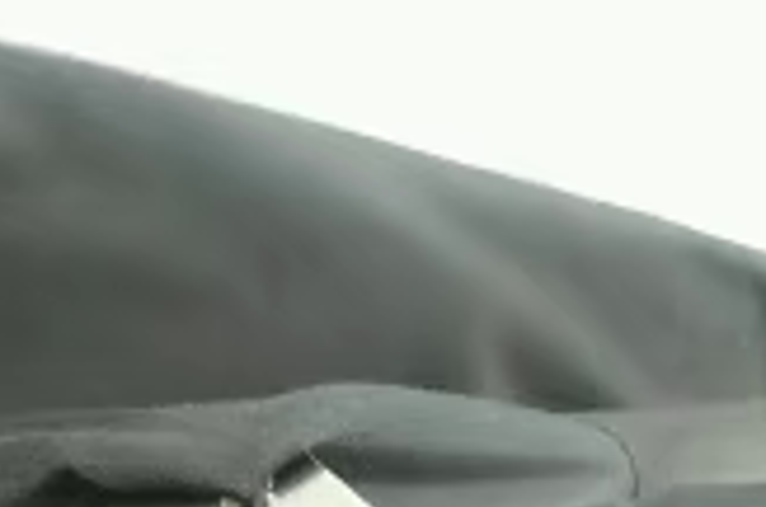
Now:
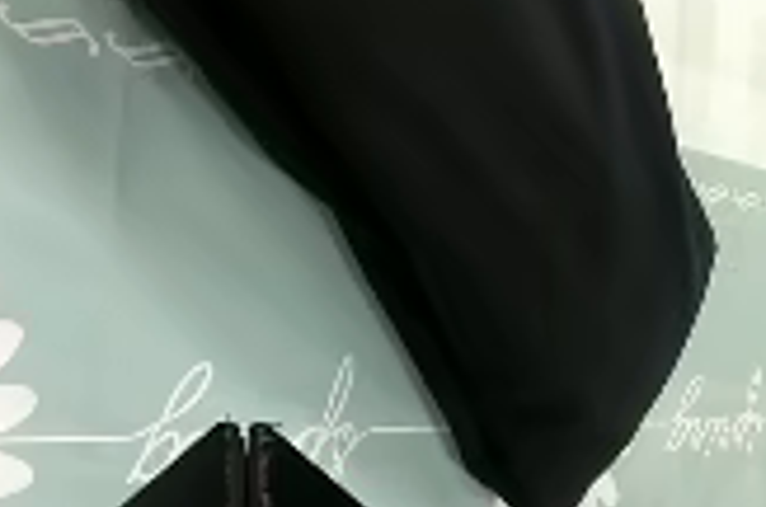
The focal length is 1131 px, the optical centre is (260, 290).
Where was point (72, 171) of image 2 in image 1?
out of view
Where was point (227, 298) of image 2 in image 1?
out of view
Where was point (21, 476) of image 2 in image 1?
out of view
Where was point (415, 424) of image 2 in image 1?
out of view
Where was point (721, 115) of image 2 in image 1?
out of view
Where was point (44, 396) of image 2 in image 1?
out of view
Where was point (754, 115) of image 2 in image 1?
out of view
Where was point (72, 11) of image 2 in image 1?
out of view
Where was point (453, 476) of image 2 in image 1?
out of view
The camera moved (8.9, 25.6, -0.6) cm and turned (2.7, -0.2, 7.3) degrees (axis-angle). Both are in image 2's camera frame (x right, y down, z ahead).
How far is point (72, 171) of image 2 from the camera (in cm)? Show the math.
In image 1: out of view, so can't triangulate
Estimated depth ≈ 32.3 cm
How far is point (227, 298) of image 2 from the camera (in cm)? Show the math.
In image 1: out of view, so can't triangulate
Estimated depth ≈ 36.1 cm
